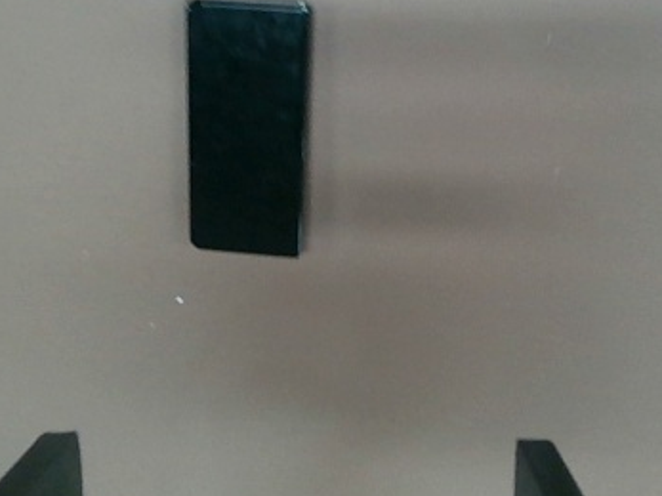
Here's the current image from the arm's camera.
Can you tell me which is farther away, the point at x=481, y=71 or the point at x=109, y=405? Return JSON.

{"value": "point at x=109, y=405"}

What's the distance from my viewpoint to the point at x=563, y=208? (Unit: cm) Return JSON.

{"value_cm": 45.3}

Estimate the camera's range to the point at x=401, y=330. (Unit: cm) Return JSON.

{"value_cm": 50.1}

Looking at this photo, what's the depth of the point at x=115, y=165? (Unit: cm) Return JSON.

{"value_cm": 47.1}

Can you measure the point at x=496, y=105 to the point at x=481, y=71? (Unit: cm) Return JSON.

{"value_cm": 2.3}

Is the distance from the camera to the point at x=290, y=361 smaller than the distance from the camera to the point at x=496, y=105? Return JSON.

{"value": false}

